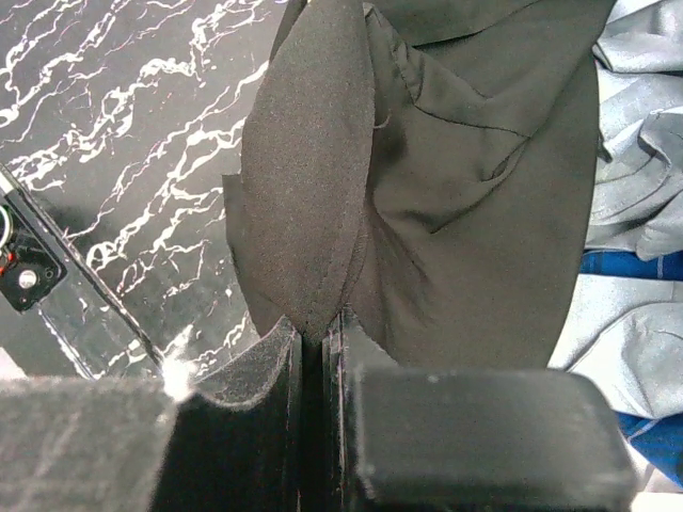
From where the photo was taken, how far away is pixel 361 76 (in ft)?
0.36

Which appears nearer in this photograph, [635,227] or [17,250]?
[635,227]

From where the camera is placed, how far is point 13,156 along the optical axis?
19.31 inches

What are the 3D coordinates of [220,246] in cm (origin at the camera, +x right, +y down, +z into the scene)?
(-13.1, -1.4, 44.9)

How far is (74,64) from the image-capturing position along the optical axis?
0.50 metres

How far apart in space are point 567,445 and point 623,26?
1.486ft

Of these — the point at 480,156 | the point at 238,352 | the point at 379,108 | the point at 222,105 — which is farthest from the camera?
the point at 222,105

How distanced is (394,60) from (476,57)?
0.07 metres

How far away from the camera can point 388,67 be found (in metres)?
0.35

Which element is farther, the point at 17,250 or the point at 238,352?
the point at 17,250

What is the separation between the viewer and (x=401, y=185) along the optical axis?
0.34 meters

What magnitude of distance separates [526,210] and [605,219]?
0.09 m

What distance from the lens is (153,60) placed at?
0.49 metres

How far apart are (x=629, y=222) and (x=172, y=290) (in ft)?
1.46

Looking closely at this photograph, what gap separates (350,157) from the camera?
0.11 metres

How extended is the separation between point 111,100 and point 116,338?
0.27 metres

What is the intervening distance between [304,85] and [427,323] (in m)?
0.24

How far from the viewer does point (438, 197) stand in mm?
330

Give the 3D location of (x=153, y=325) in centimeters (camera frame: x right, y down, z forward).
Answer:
(-20.3, 7.1, 44.8)

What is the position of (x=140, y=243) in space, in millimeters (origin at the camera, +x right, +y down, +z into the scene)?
(-223, -18, 460)

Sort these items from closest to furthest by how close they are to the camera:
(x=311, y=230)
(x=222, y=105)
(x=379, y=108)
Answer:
(x=311, y=230) → (x=379, y=108) → (x=222, y=105)

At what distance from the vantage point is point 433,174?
0.33m
